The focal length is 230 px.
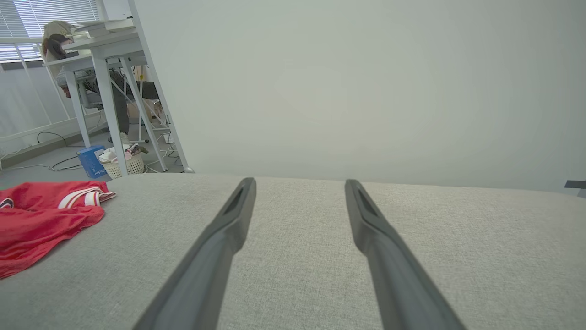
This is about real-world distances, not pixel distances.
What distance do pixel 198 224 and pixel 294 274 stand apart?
0.599 ft

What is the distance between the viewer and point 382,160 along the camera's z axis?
0.603 m

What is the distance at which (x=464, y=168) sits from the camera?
0.543 metres

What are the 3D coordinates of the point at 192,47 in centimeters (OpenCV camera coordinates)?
(-28.7, -33.9, 64.3)

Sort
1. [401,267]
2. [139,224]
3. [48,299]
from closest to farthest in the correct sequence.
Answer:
[401,267] < [48,299] < [139,224]

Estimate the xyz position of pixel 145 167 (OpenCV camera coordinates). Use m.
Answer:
(-1.039, 0.025, 1.577)

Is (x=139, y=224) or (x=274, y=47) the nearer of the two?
(x=139, y=224)

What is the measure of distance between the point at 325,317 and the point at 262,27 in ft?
1.979

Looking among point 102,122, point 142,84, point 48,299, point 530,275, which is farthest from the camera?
point 102,122

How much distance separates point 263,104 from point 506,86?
561mm

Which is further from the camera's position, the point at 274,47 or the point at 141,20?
the point at 141,20

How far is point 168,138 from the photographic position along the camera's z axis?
2069 mm

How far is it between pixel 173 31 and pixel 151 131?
0.969m

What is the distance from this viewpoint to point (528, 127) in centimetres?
46.3

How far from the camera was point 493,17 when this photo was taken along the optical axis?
1.321 feet

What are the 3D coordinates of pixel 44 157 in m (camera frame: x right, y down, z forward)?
(-2.474, -0.066, 2.130)

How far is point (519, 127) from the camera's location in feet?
1.537

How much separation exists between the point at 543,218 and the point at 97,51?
4.880 ft

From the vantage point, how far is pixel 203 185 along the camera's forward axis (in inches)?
18.87

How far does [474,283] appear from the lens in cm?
22.2

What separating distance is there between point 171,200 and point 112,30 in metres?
0.806

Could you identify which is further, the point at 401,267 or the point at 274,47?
the point at 274,47

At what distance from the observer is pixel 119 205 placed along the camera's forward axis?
1.429 ft
